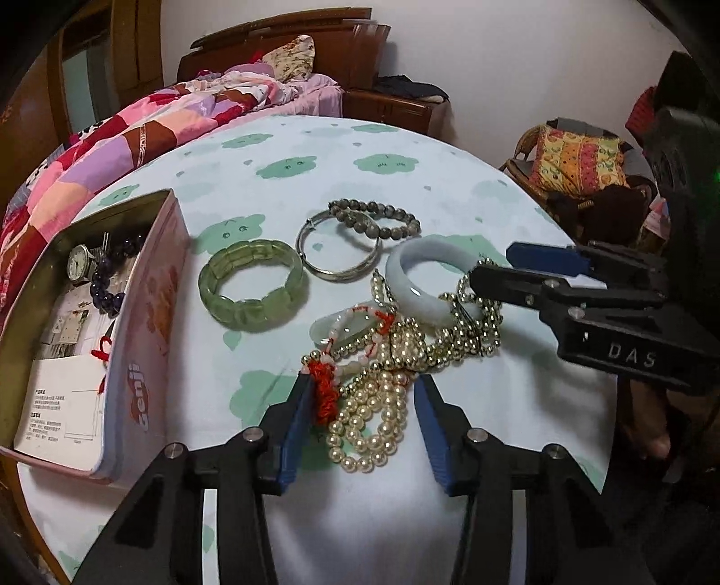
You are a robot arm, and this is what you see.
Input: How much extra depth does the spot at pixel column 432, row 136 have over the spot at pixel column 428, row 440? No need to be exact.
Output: 126 centimeters.
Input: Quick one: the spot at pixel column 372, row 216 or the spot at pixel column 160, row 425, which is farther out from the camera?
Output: The spot at pixel column 372, row 216.
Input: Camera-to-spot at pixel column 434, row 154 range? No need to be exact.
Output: 30 centimeters.
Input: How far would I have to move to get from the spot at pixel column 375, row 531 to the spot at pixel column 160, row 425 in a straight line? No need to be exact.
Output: 11 centimeters.
